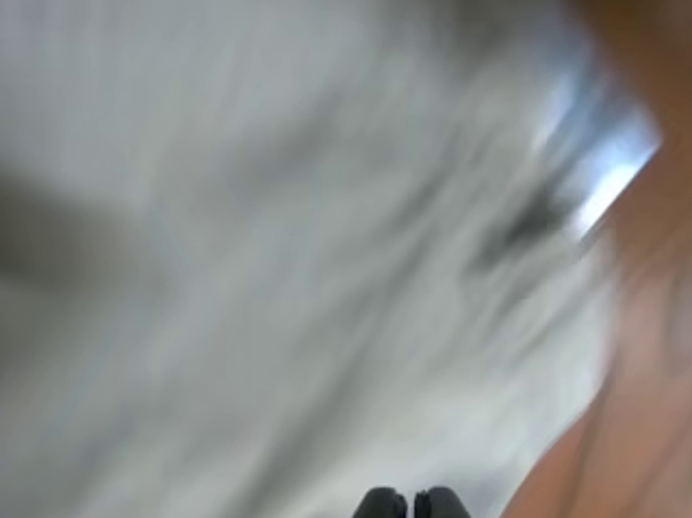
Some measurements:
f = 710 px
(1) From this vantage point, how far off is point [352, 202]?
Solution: About 23.4 cm from the camera.
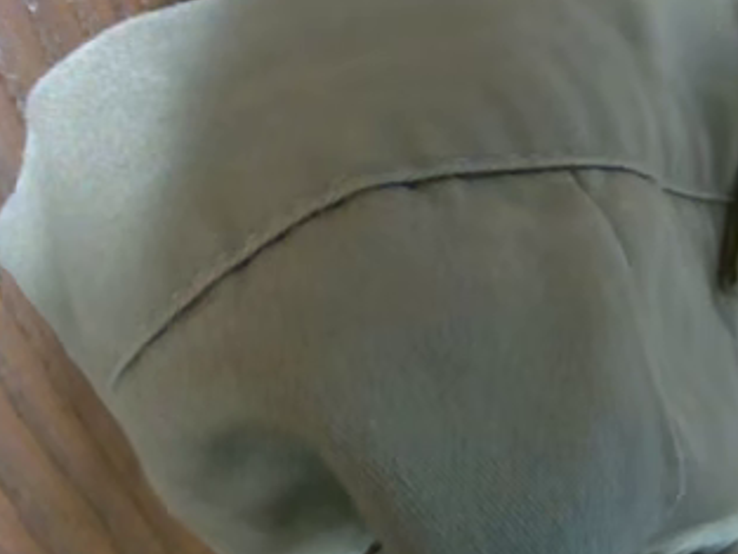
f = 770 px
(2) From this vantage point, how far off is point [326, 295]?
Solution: About 9.9 cm from the camera.
